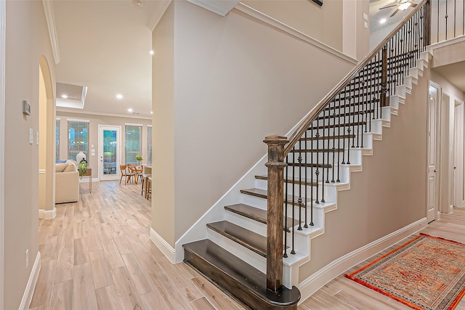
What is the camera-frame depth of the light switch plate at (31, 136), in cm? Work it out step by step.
Opposite edges: (31, 127), (31, 144)
Actual size across the line of sight ≈ 14.4 cm
Apparent size = 144 − 127 = 17 px
Focal length ≈ 240 px
Depth = focal length × actual size / apparent size = 240 × 14.4 / 17 = 203.3 cm
